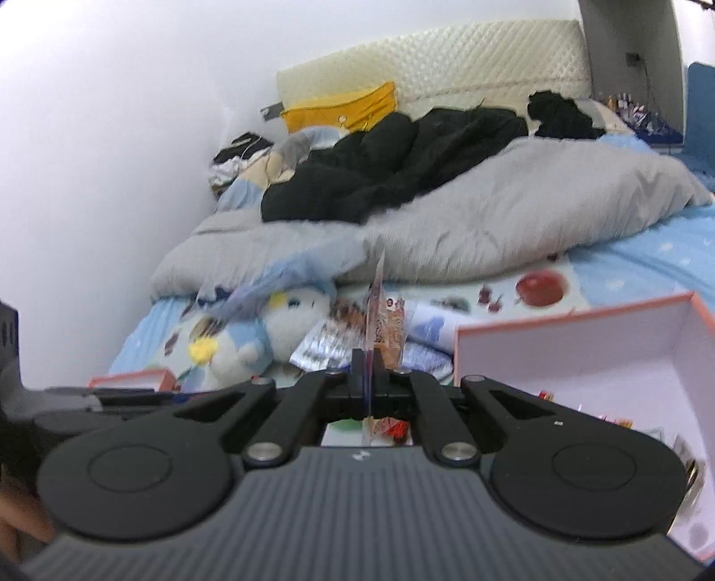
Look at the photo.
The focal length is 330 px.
<question>From where this photo was taken, how far away is the spot at (598, 103) in inches? Round it.</question>
<answer>roughly 45 inches</answer>
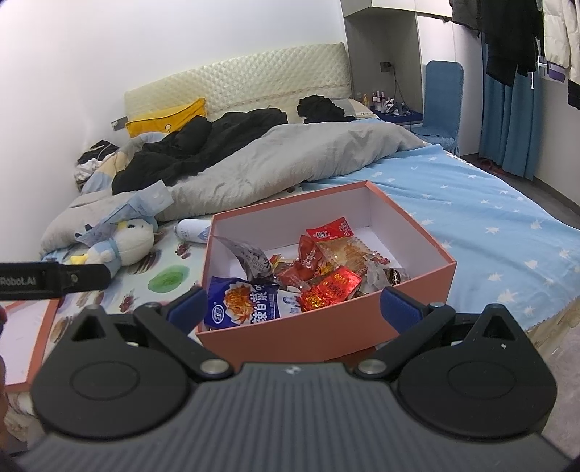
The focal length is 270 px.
<question>From where this photo was taken, how far away is the pink box at (326, 334) in inches? Round it.</question>
<answer>roughly 12 inches</answer>
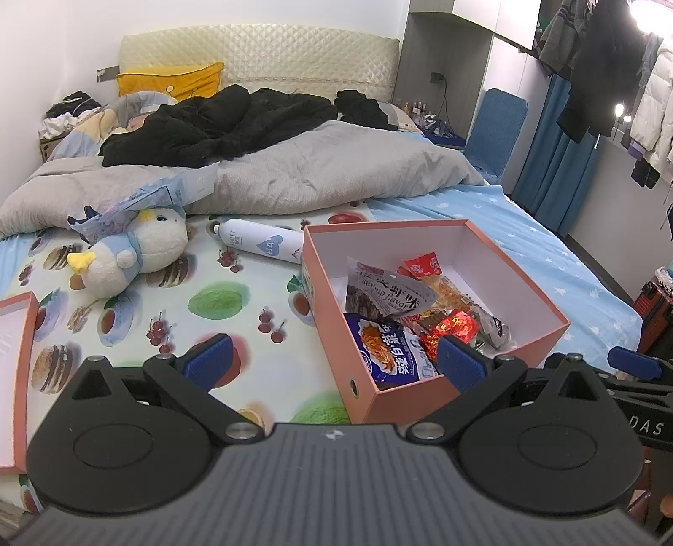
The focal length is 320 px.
<question>From where this photo was taken, how far away is the spot at (138, 269) in inches? Round it.</question>
<answer>roughly 19 inches</answer>
